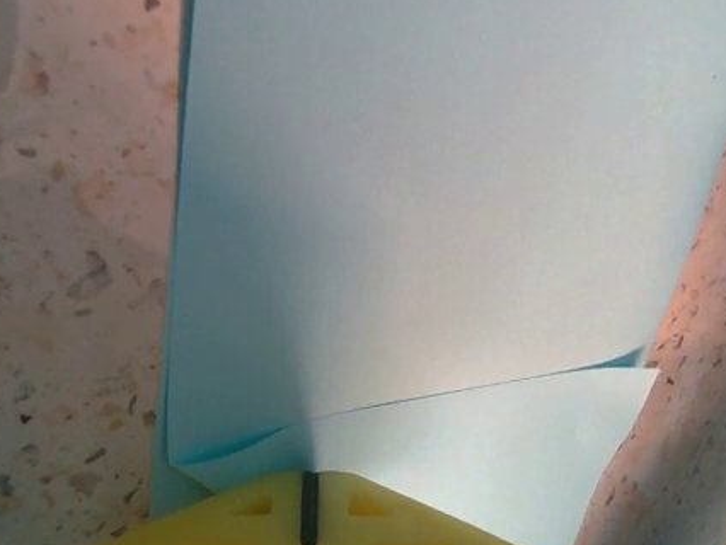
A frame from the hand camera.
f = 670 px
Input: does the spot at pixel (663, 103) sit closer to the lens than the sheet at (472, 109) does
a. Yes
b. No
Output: b
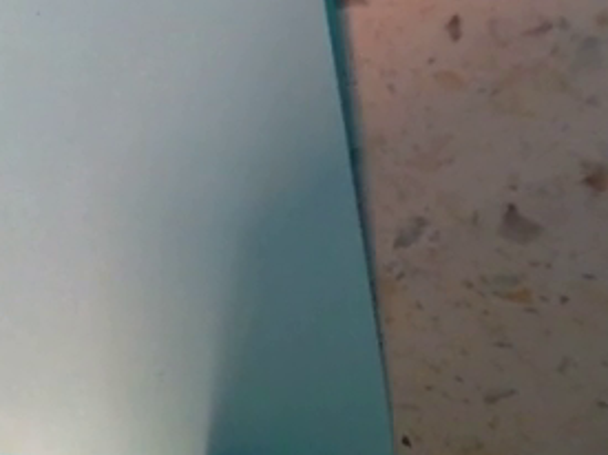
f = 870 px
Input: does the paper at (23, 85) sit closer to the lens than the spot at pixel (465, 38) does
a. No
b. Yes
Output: a
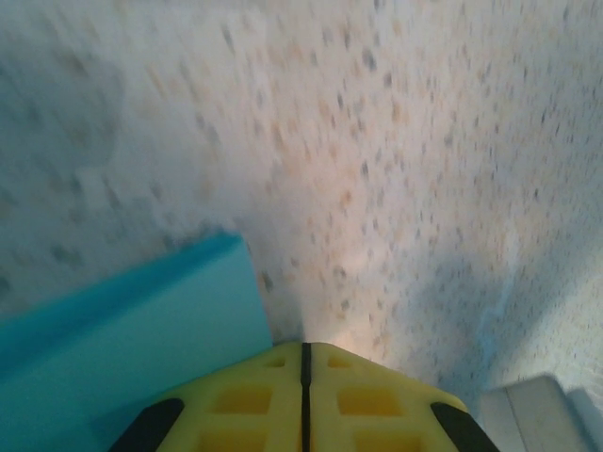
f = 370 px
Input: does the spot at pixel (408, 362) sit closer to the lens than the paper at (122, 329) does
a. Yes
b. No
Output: b
